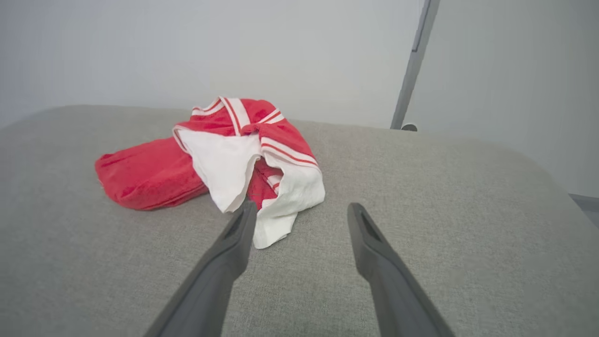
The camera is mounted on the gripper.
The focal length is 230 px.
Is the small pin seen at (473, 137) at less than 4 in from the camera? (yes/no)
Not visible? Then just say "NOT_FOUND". NOT_FOUND
What is the direct line distance between the spot at pixel (103, 287) and the spot at pixel (273, 323)? (Unit: inches) The distance separating the spot at pixel (103, 287) and the spot at pixel (273, 323) is roughly 6 in.
Could you estimate how far the spot at pixel (494, 218) is from the camera? (Unit: inches) Measured from the camera, the spot at pixel (494, 218) is 10 in away.
So how far away from us is the garment seen at (224, 154) in this picture? (Unit: inches)
Not visible? Then just say "NOT_FOUND". The camera sees the garment seen at (224, 154) at a depth of 9 in.
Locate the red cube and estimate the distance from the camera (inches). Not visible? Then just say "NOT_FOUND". NOT_FOUND
